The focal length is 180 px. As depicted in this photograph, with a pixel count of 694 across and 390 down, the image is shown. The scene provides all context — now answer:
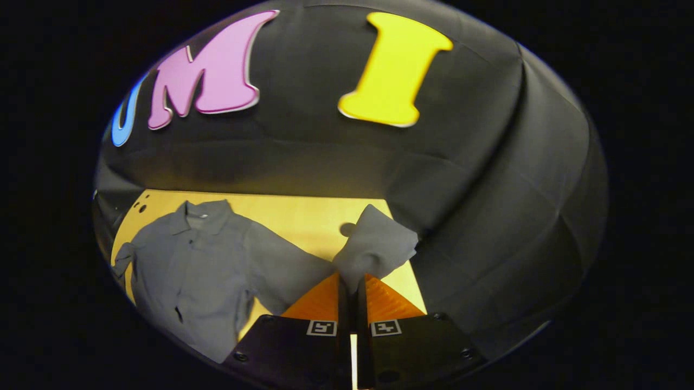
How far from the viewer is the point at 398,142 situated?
32.3 centimetres

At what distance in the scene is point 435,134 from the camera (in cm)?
30.5

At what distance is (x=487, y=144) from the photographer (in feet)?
1.033

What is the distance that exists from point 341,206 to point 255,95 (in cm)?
30.3

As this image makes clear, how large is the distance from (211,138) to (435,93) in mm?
453

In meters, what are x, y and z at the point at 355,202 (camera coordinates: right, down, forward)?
(0.017, 0.009, 0.386)

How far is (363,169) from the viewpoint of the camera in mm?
384

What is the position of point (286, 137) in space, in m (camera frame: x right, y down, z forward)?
(-0.119, -0.135, 0.298)

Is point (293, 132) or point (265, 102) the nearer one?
point (265, 102)

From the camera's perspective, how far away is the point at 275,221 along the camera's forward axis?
0.311 meters

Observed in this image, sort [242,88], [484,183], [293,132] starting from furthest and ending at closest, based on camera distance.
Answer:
1. [484,183]
2. [293,132]
3. [242,88]

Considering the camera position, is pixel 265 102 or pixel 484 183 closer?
pixel 265 102

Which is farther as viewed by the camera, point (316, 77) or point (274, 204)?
point (274, 204)

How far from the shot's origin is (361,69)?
7.67 inches

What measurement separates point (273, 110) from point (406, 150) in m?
0.277

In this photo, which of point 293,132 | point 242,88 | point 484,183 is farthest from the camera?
point 484,183

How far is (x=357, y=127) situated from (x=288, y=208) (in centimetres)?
22.8

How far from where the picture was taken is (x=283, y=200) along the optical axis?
36.6cm

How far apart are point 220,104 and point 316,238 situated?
1.091 ft

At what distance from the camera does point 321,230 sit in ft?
1.007

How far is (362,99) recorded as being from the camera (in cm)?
24.4

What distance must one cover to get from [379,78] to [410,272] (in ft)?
1.170

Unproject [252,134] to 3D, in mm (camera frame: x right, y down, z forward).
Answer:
(-185, -143, 279)
